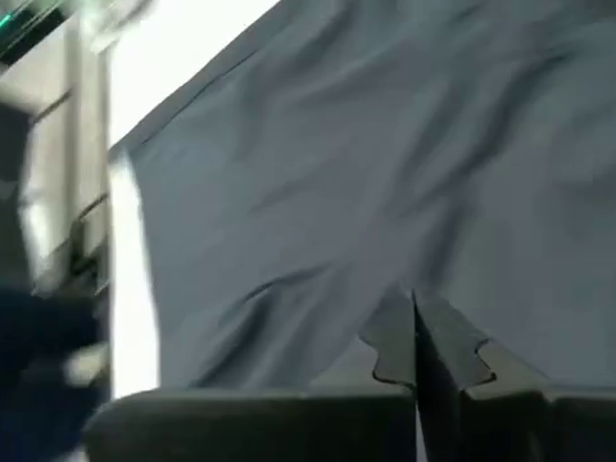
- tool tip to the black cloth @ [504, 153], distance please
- 198 mm.
